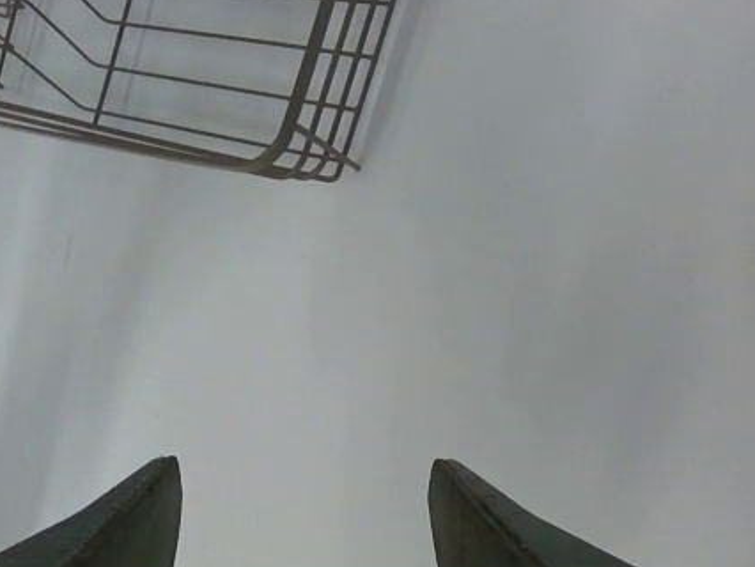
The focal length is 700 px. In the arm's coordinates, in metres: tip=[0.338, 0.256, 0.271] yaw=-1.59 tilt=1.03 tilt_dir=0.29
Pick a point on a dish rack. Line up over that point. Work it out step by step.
Dish rack: at (236, 66)
Spot straight below the gripper: (519, 446)
Offset right in the image ≈ -0.168 m
Offset up in the image ≈ 0.244 m
Image right, in the arm's axes = (cos(yaw), sin(yaw)) = (cos(-1.59), sin(-1.59)) = (-0.019, -1.000)
Image up, in the arm's axes = (-sin(yaw), cos(yaw)) = (1.000, -0.019)
Move = offset right × image right + offset up × image up = -0.168 × (-0.019, -1.000) + 0.244 × (1.000, -0.019) = (0.247, 0.163) m
New position = tip + move = (0.338, 0.256) + (0.247, 0.163) = (0.585, 0.419) m
Length of the move = √(0.247² + 0.163²) = 0.296 m
Lined up to begin with (within 0.02 m)? 0.296 ≥ 0.02, so no
